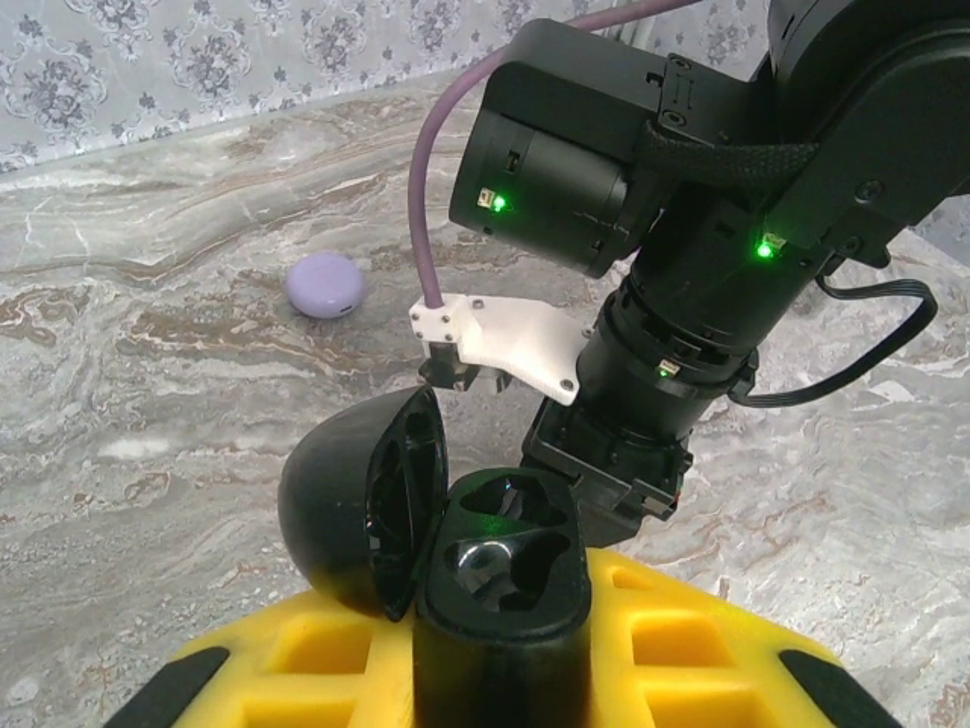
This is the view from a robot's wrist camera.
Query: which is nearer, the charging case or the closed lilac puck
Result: The charging case
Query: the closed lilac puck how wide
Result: 4.9 centimeters
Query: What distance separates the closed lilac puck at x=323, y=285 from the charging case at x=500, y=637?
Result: 35.1 centimeters
